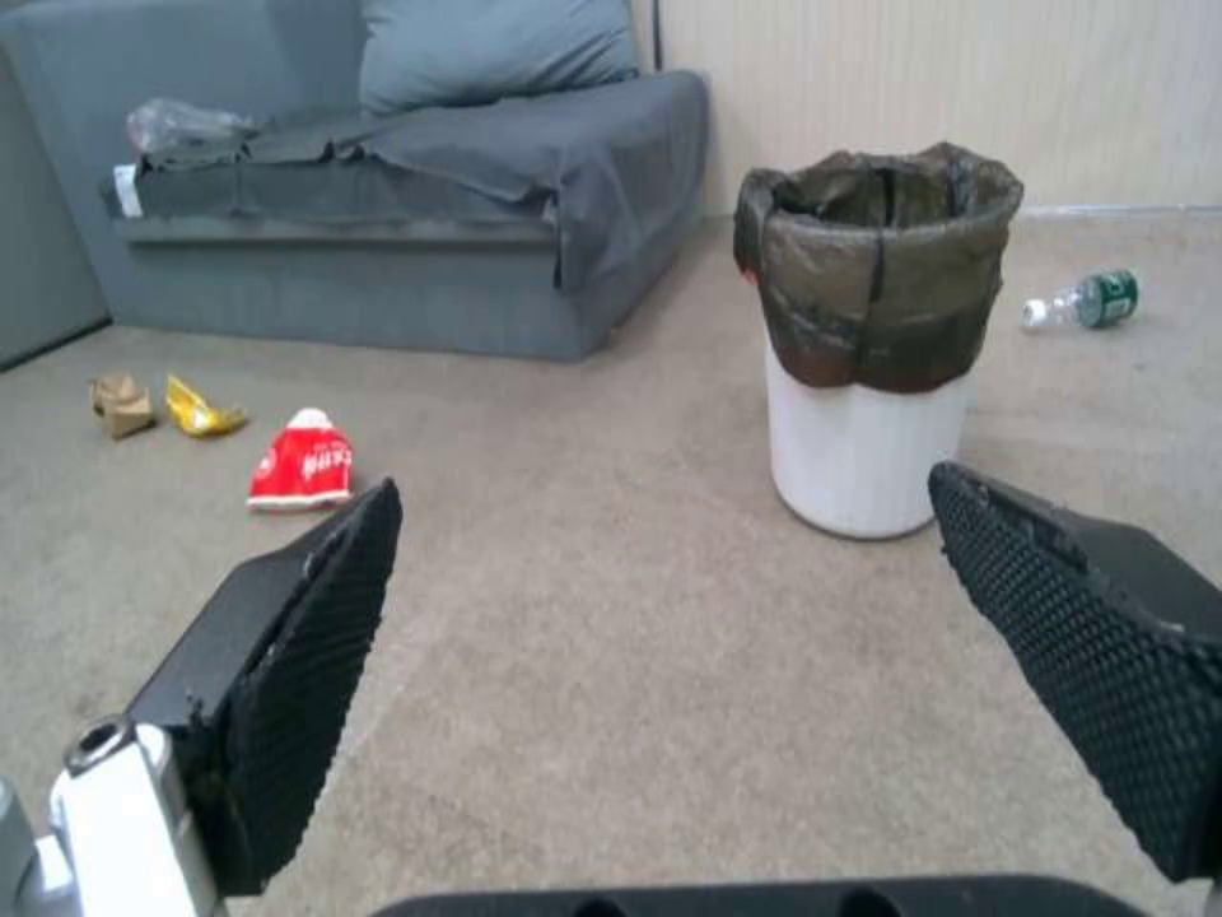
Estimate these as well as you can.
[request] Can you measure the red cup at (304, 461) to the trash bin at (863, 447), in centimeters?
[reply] It comes to 67.7 centimeters.
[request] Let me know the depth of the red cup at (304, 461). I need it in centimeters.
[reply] About 81.4 centimeters from the camera.
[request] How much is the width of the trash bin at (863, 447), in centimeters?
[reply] It measures about 20.1 centimeters.
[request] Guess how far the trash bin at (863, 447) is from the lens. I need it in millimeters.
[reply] About 620 millimeters.
